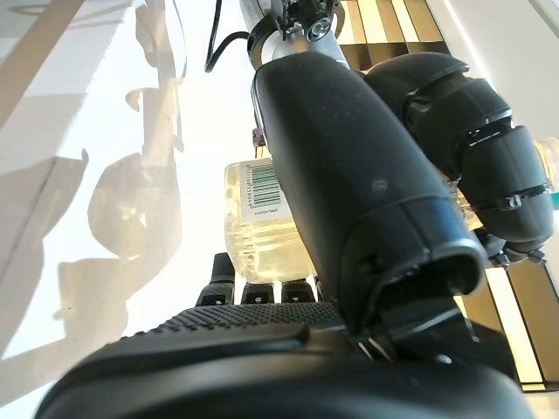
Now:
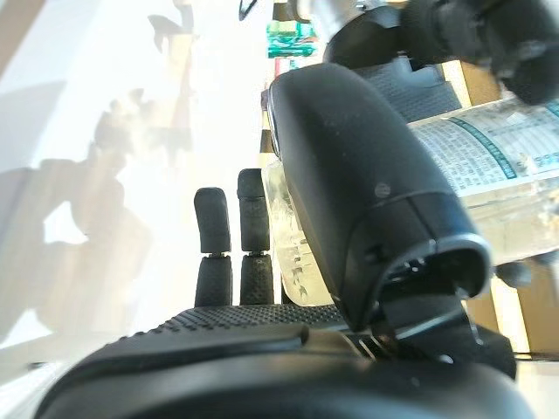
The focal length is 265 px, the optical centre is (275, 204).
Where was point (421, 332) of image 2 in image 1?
on the gripper
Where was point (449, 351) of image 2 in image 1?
on the gripper
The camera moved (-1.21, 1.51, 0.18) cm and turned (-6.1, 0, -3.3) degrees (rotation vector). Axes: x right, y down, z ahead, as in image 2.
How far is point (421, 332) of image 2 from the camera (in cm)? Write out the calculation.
In image 1: it moves with the camera, so can't triangulate
Depth by eye ≈ 4.8 cm
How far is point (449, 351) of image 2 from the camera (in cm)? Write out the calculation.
In image 1: it moves with the camera, so can't triangulate
Depth by eye ≈ 4.7 cm
